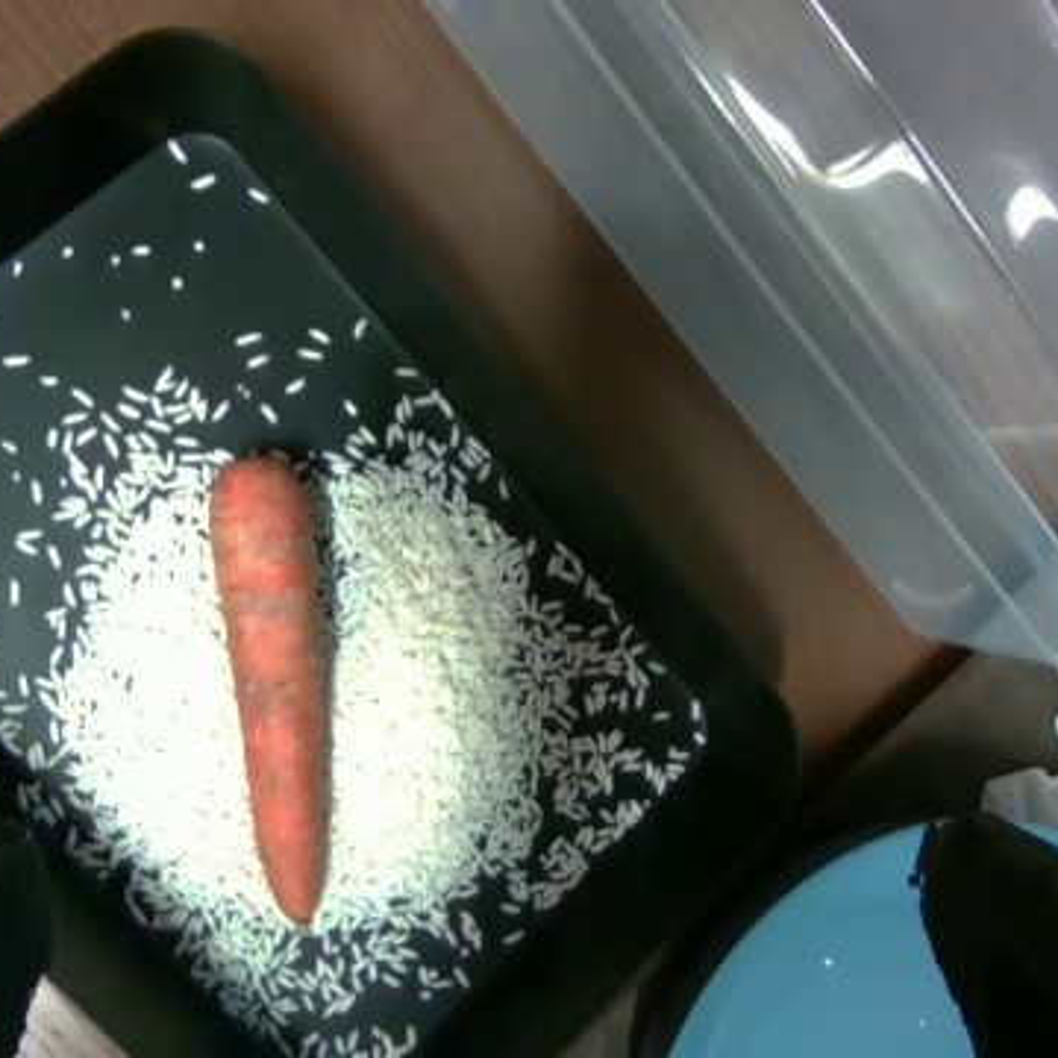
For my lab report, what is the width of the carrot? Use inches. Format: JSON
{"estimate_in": 0.9}
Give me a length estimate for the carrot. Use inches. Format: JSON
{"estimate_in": 5.0}
